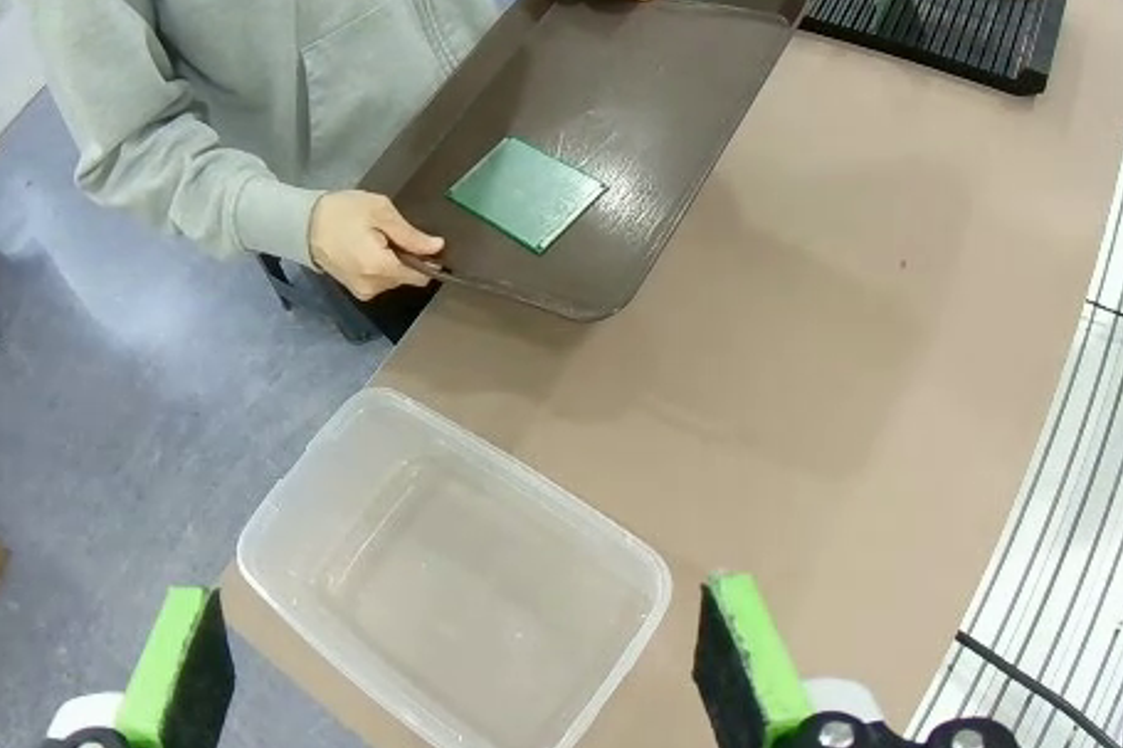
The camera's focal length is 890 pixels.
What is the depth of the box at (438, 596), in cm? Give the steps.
True size ≈ 21.6 cm
Edge pixels: (367, 695), (531, 469)
Apparent size = √((531 − 367)² + (695 − 469)²) = 279 px
Distance = focal length × true size / apparent size = 890 × 21.6 / 279 = 68.9 cm
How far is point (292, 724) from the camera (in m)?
1.590
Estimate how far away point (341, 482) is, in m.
0.787
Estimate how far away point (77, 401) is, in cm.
223.0
